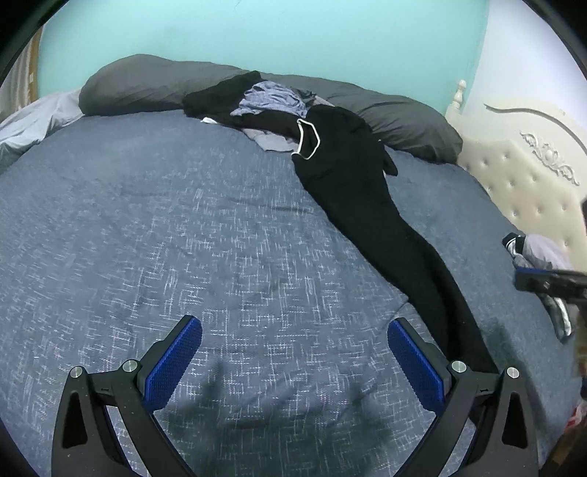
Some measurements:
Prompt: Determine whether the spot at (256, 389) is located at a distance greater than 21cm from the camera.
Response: Nope.

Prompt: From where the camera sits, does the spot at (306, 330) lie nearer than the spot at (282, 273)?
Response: Yep.

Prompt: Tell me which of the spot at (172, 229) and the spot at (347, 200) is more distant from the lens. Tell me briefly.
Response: Farther: the spot at (347, 200)

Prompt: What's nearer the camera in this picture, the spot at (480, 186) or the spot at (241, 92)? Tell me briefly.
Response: Closer: the spot at (241, 92)

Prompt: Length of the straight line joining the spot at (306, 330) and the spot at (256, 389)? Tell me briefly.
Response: About 7.2cm.

